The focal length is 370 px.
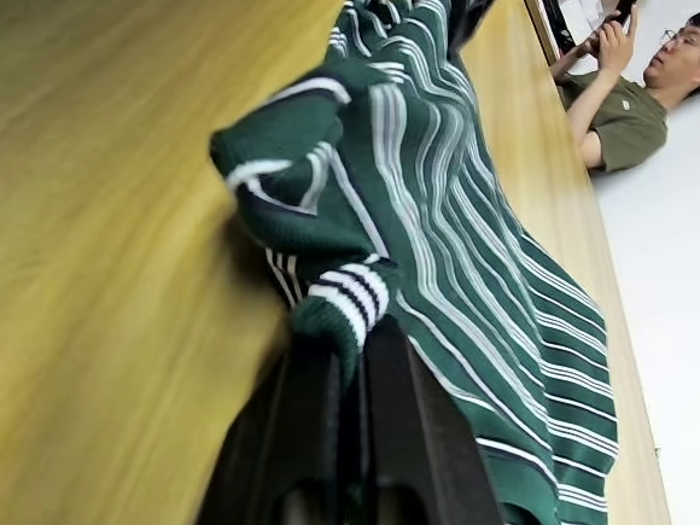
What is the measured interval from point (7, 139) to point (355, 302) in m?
0.068

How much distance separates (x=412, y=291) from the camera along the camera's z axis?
128 mm

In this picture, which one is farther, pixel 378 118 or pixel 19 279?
pixel 378 118

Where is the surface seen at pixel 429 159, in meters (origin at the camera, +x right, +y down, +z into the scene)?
(0.034, -0.044, 0.159)

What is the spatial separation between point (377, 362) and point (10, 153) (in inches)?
2.90

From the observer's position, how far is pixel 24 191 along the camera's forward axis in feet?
0.207

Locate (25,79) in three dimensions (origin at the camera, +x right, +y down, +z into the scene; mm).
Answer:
(-60, -34, 69)

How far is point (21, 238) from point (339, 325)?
56mm

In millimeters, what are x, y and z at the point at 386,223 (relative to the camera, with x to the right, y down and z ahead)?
(13, -13, 128)

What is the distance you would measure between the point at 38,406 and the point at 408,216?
0.381 ft

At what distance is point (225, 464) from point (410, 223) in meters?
0.102

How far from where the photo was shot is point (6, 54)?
6.8cm

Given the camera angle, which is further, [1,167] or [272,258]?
[272,258]

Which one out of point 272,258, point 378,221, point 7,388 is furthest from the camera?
point 378,221

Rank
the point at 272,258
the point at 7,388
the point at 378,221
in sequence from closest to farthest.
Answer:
1. the point at 7,388
2. the point at 272,258
3. the point at 378,221

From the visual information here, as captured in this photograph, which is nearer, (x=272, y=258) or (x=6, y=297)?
(x=6, y=297)

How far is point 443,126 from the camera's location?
16.5 centimetres

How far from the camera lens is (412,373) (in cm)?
6.7

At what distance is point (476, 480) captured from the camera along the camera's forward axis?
0.177 ft

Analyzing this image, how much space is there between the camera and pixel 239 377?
8.0 centimetres

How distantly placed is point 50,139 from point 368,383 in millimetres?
74

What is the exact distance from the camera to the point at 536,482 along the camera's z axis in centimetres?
12.9

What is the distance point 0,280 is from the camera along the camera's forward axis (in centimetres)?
5.7
